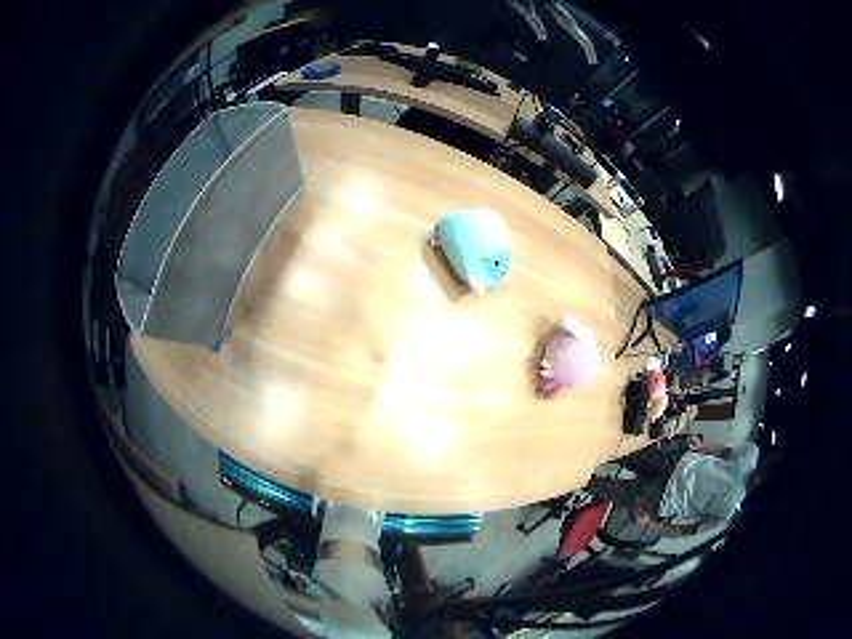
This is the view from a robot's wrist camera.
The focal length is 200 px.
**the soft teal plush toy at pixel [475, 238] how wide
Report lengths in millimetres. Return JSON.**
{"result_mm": 122}

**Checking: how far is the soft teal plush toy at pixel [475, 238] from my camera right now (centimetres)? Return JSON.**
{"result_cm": 26.9}

